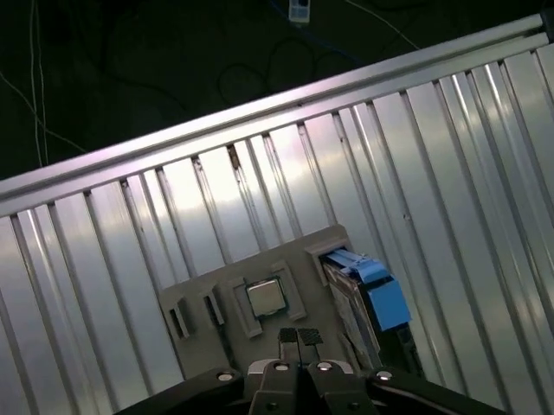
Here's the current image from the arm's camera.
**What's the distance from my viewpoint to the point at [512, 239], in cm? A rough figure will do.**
Approximately 38 centimetres

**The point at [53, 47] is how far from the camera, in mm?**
Approximately 1174 millimetres

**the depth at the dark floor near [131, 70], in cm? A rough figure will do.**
Approximately 118 centimetres

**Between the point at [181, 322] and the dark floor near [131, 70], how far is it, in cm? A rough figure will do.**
Approximately 112 centimetres

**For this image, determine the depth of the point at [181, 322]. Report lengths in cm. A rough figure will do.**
Approximately 33 centimetres

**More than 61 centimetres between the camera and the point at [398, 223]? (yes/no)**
No

